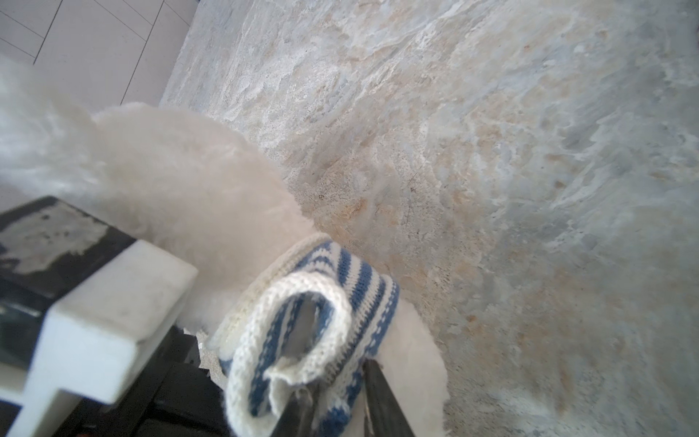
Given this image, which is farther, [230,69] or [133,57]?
[133,57]

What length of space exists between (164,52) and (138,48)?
0.169ft

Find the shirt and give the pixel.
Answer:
(363, 280)

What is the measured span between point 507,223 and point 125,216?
19.5 cm

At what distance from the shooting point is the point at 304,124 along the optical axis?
0.922ft

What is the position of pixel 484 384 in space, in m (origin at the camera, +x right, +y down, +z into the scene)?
(0.088, 0.083, 0.147)

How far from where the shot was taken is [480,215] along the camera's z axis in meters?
0.17

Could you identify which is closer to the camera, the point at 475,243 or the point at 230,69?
the point at 475,243

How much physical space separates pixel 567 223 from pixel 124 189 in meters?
0.22

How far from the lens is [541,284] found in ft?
0.47

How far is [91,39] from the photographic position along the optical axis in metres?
0.49

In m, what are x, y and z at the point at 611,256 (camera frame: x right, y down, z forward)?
(0.148, 0.010, 0.132)

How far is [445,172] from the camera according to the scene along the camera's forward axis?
0.19 meters

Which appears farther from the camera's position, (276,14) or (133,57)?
(133,57)

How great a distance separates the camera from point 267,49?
0.36 meters

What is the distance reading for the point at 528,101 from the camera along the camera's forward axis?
169 millimetres

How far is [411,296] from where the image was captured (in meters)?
0.18

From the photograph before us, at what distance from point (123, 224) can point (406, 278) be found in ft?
0.54
